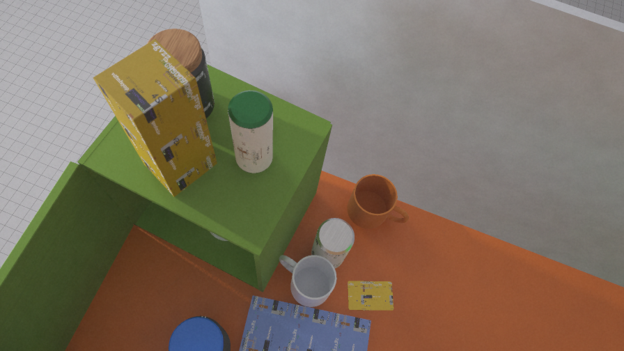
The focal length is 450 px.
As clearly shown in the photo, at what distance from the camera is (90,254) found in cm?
74.9

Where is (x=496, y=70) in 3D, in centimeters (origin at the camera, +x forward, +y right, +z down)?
(92.5, 37.9, -21.5)

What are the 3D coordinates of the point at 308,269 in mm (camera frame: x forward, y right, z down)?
(867, -7, 181)

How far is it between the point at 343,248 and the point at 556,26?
538 mm

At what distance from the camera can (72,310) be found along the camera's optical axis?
754 millimetres

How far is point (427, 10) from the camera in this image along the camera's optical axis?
861 millimetres

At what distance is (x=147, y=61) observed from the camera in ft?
1.523

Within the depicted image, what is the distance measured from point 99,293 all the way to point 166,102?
525 millimetres

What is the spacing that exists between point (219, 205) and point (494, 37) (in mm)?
611

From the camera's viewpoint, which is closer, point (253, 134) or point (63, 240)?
point (253, 134)

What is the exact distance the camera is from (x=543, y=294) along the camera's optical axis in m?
0.889

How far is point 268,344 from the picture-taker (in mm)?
797

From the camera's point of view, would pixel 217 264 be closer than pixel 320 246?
No

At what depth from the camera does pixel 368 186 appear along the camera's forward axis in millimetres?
925

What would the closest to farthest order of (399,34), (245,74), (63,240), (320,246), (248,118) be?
(248,118), (63,240), (320,246), (399,34), (245,74)

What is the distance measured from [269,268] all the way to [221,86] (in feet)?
1.029

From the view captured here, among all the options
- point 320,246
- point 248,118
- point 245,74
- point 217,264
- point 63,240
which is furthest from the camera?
point 245,74

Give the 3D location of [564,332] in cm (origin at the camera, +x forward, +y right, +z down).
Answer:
(86.1, 48.2, 30.0)

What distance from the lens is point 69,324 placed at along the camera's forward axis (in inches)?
29.98

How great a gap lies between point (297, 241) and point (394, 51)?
46.1 cm

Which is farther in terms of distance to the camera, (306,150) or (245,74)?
(245,74)

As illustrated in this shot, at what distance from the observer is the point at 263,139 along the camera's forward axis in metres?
0.561

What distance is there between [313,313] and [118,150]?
1.438 ft
